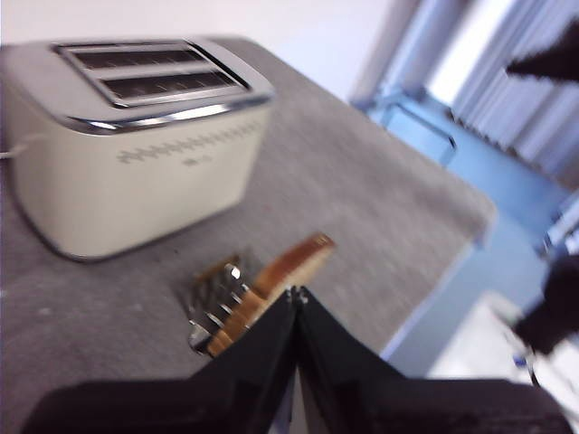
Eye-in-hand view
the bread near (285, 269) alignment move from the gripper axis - Left: 0.9 cm, down: 7.9 cm
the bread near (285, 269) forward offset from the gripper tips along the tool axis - 17.1 cm
